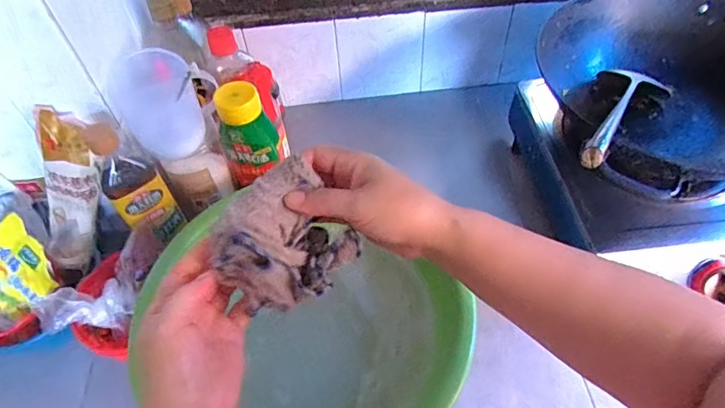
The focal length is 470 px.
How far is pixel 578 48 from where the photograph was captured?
2.100 feet

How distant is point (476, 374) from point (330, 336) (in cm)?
17.9

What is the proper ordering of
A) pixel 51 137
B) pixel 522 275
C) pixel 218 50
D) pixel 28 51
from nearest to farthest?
pixel 522 275, pixel 28 51, pixel 51 137, pixel 218 50

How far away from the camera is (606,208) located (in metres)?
0.57

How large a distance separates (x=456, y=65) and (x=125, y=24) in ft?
1.71

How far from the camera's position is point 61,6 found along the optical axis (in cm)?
46.6

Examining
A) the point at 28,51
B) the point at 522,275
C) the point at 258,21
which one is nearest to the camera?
the point at 522,275

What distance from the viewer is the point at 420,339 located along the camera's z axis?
0.52 metres

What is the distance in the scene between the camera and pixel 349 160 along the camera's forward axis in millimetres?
355

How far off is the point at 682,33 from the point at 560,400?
0.52m

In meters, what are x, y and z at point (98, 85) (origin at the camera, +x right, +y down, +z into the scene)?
(-0.291, -0.131, 0.518)

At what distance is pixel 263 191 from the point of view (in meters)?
0.34

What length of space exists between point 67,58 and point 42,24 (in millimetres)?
40

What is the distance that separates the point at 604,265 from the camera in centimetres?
32.2

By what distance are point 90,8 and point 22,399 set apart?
1.540 feet

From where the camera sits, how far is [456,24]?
2.512 ft

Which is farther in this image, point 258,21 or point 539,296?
point 258,21

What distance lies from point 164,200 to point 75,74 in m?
0.17

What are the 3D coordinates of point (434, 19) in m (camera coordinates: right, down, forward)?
(0.117, -0.299, 0.756)

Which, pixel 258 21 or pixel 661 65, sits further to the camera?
pixel 258 21

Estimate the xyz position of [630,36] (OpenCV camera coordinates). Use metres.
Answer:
(0.374, -0.234, 0.646)

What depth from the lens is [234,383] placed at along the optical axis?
33.7 cm

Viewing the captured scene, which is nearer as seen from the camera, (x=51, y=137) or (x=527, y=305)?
(x=527, y=305)
